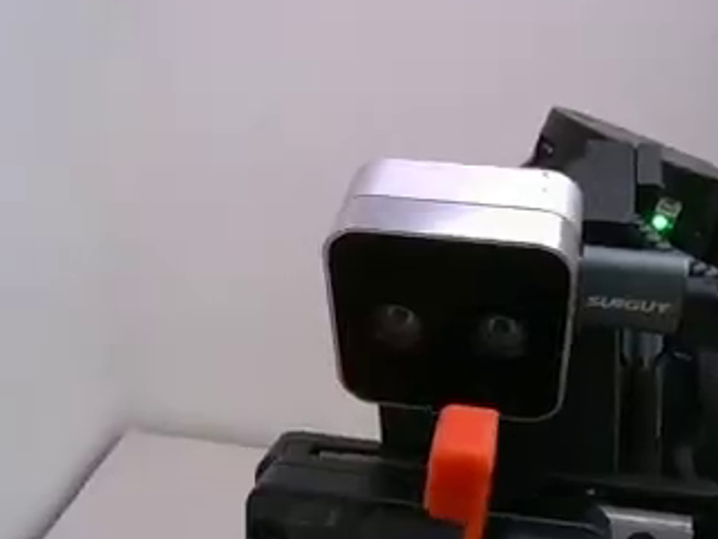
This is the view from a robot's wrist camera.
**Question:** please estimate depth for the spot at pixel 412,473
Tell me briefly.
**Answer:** It's 18.4 cm away.

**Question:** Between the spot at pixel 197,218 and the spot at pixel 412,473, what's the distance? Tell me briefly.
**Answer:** I'd say 81.8 cm.

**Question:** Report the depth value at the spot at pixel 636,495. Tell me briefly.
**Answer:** Estimated at 18.4 cm.

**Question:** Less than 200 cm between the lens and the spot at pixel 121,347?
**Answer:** Yes

